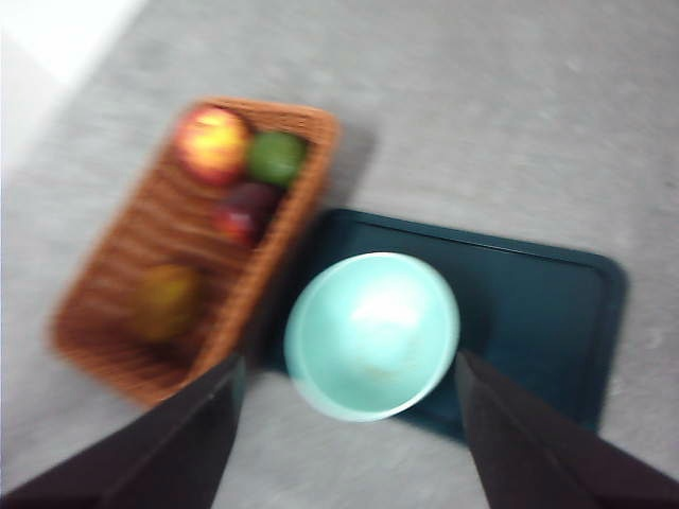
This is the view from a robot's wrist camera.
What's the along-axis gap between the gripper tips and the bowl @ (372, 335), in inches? 9.5 inches
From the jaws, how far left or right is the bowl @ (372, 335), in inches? right 0.8 inches
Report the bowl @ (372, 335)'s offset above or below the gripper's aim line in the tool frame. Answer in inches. down 5.3 inches
